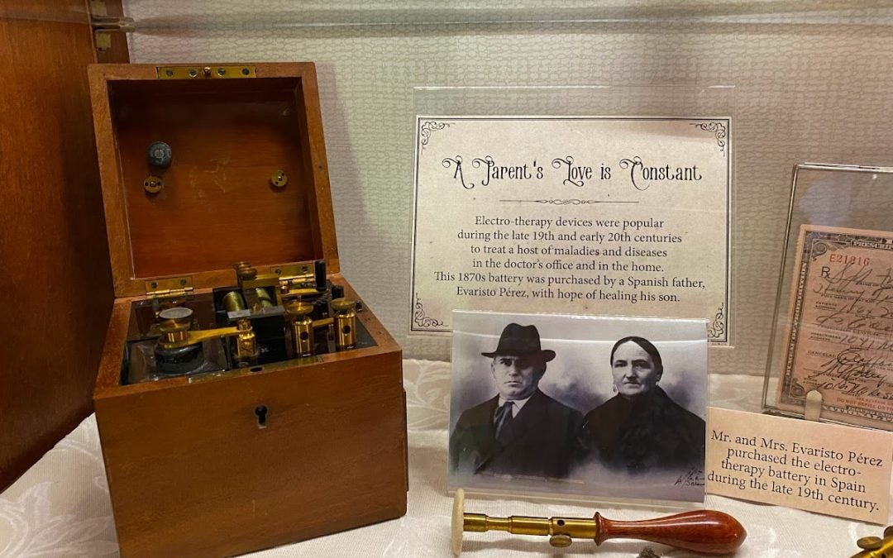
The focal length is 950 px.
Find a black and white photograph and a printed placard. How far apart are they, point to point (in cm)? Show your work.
Black and white photograph: at (578, 405), depth ≈ 55.9 cm
Printed placard: at (573, 218), depth ≈ 58.3 cm
Difference in the image plane ≈ 11.2 cm
Depth difference = 58.3 - 55.9 = 2.4 cm
Distance = √(difference in the image plane² + depth difference²) = √(11.2² + 2.4²) = 11.5 cm
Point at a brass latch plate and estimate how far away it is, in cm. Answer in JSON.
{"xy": [205, 73], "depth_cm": 59.5}
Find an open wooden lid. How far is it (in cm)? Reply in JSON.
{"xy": [211, 169], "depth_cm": 62.9}
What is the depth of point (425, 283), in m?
0.594
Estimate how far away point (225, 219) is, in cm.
63.1
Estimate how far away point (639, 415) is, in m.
0.553
